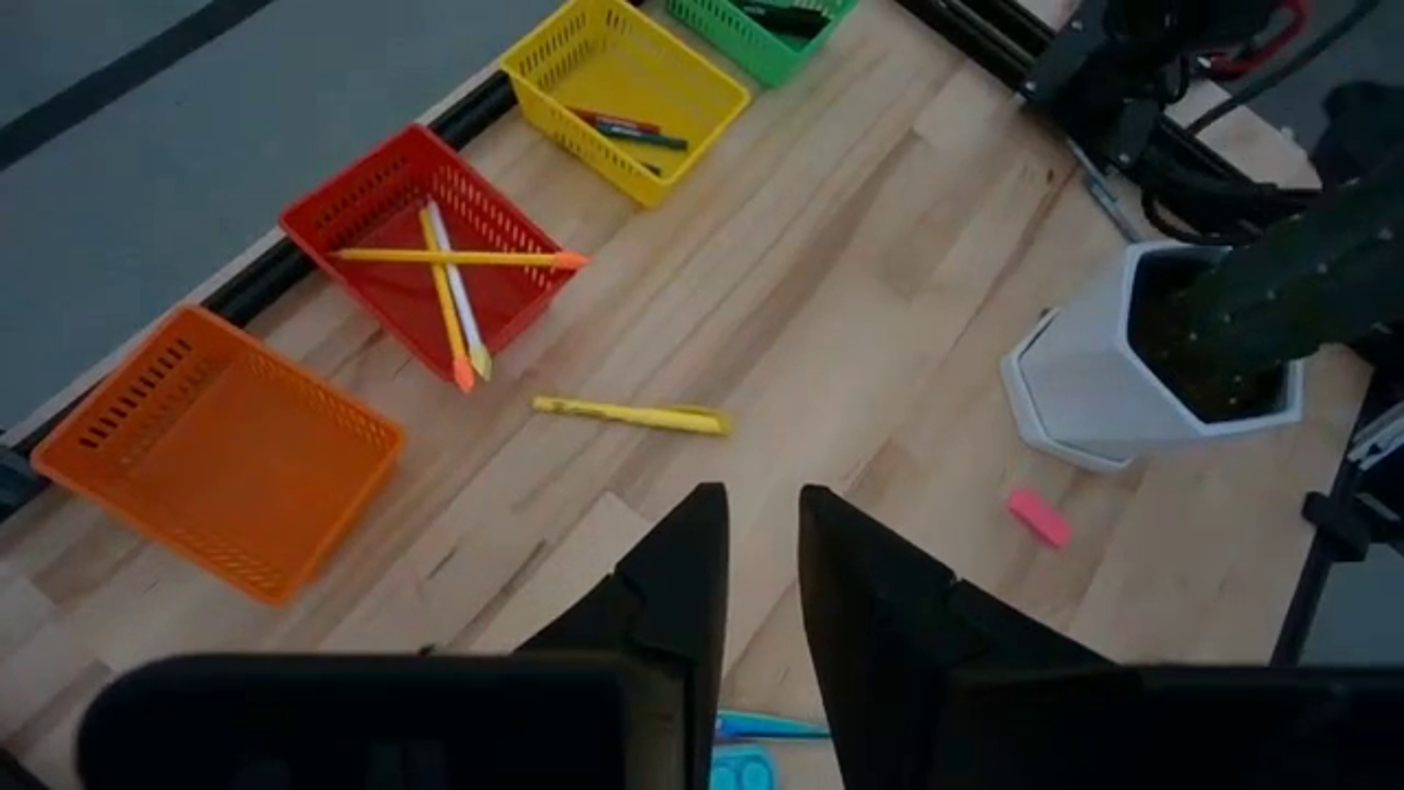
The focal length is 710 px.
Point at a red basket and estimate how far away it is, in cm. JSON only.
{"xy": [358, 211], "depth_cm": 47.1}
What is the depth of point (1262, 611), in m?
0.555
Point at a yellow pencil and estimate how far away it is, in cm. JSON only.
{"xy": [426, 220], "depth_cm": 48.9}
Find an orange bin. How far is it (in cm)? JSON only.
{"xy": [231, 457], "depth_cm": 43.1}
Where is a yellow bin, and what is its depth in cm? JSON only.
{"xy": [602, 64], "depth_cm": 57.4}
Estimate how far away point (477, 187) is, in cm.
46.7
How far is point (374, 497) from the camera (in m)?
0.425
